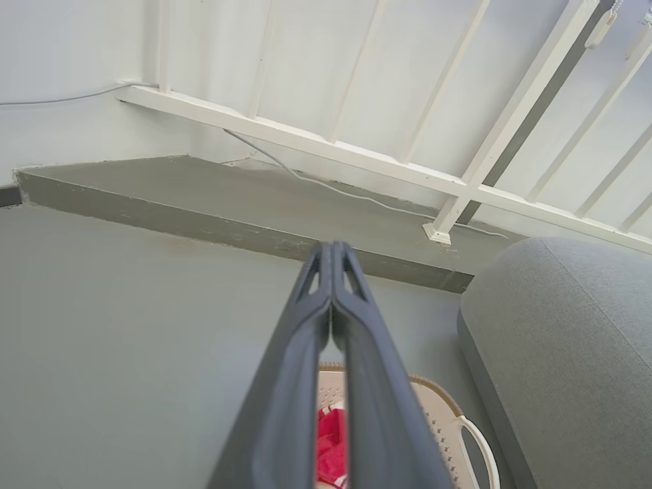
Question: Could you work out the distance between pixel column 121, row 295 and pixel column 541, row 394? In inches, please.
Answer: 26.6 in or so.

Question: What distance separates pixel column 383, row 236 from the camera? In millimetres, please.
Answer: Depth: 857 mm.

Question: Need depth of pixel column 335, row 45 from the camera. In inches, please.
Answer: That's 32.3 in.

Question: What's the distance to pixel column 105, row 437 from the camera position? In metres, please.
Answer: Roughly 0.406 m from the viewpoint.

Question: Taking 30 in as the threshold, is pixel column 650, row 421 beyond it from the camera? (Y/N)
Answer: N

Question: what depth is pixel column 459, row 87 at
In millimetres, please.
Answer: Roughly 868 mm.

